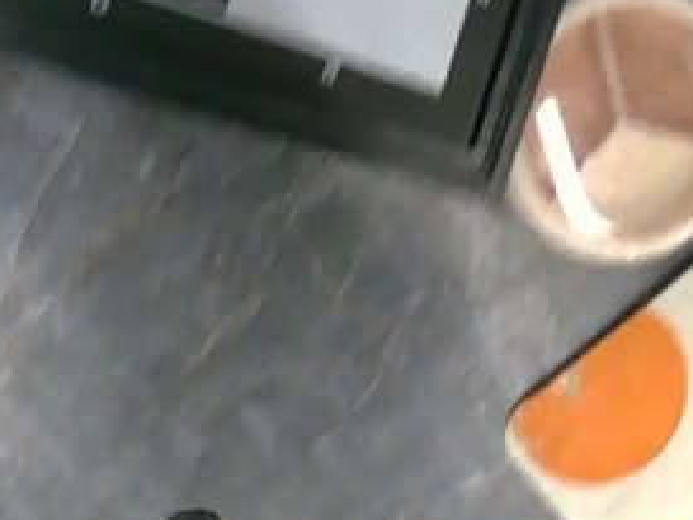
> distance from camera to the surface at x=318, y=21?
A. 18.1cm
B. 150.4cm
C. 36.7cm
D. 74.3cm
A
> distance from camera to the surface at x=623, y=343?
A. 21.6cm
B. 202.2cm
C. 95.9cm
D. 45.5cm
A
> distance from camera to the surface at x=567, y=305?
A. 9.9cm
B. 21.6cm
B
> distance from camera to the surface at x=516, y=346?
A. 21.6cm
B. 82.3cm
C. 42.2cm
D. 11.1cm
A
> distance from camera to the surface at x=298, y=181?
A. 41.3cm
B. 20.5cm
B
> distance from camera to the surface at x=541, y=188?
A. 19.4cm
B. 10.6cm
A
